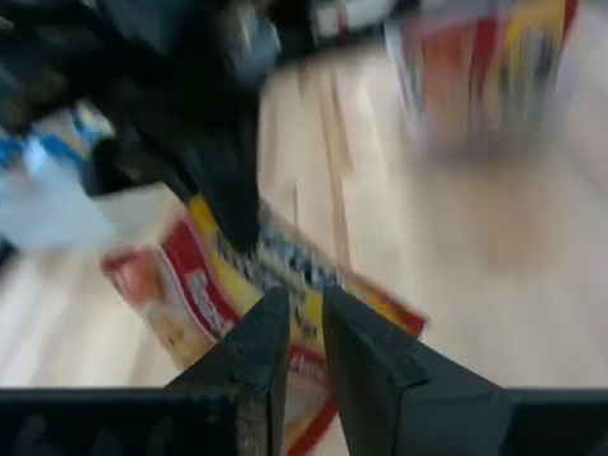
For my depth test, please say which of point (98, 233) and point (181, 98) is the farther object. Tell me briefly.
Looks like point (98, 233).

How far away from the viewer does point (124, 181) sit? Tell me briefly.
Somewhere near 218 mm.

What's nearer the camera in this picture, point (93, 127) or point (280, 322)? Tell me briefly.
Closer: point (280, 322)

